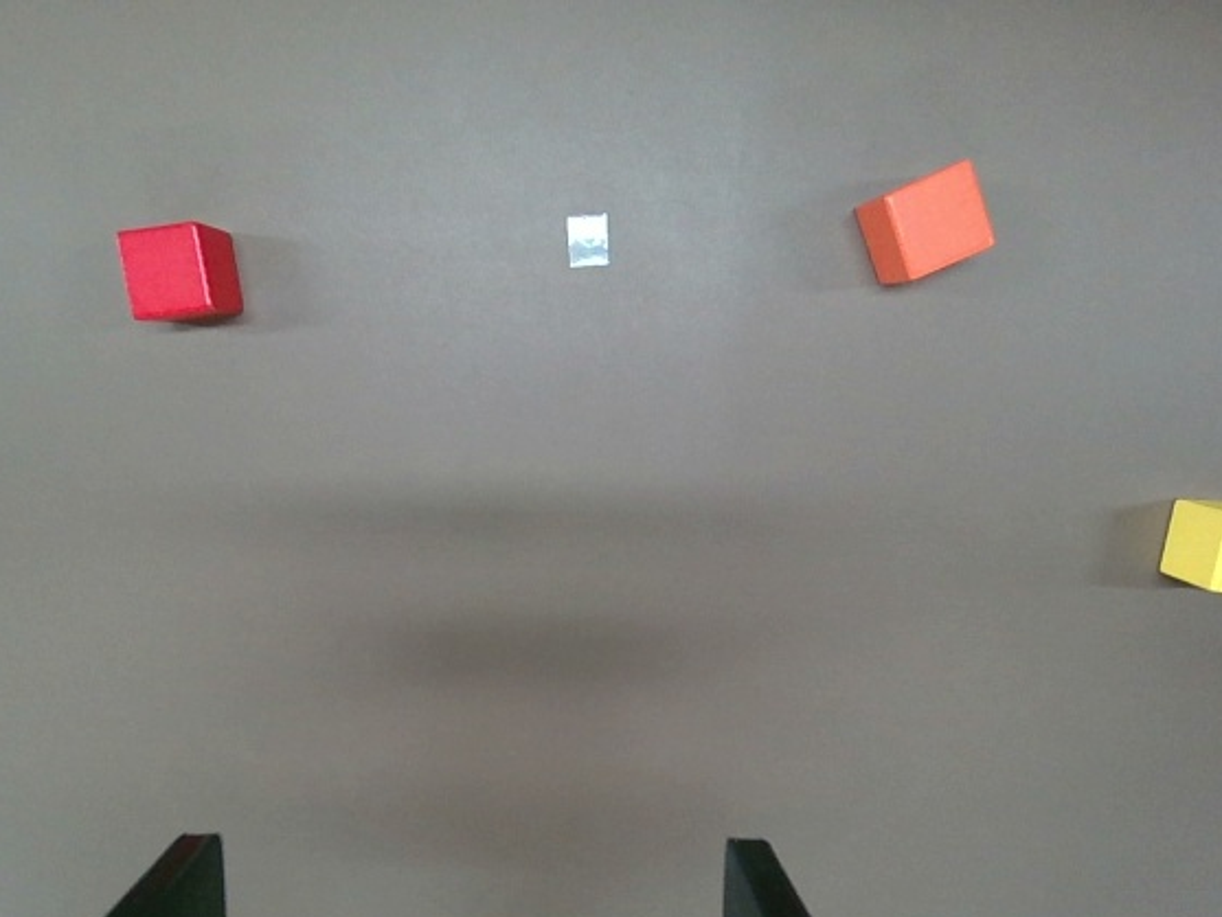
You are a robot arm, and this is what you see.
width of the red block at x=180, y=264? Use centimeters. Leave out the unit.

6.2

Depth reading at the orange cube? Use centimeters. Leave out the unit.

46.9

